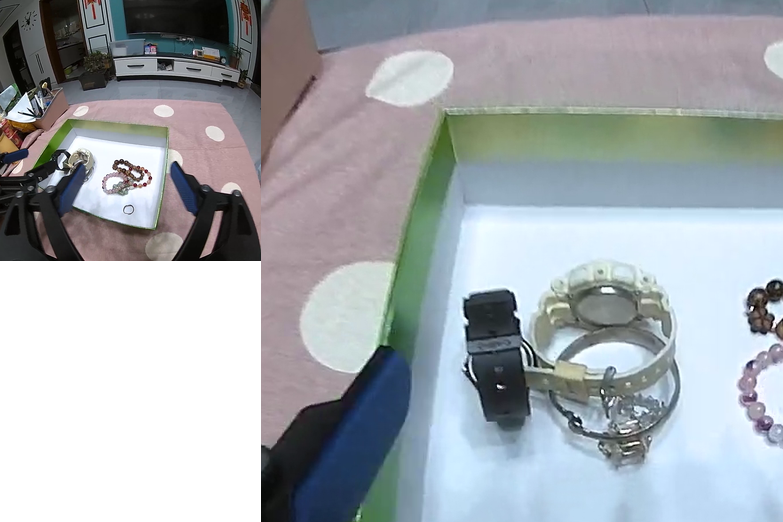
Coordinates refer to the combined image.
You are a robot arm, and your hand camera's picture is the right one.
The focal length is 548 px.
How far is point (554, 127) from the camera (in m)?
0.27
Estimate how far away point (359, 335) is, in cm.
25.9
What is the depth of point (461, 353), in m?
0.25
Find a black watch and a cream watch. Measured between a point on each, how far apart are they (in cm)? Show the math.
Black watch: pixel (496, 360), depth ≈ 18.9 cm
Cream watch: pixel (602, 316), depth ≈ 25.3 cm
Difference across the image ≈ 3.9 cm
Depth difference = 25.3 - 18.9 = 6.4 cm
Total distance = √(difference across the image² + depth difference²) = √(3.9² + 6.4²) = 7.5 cm
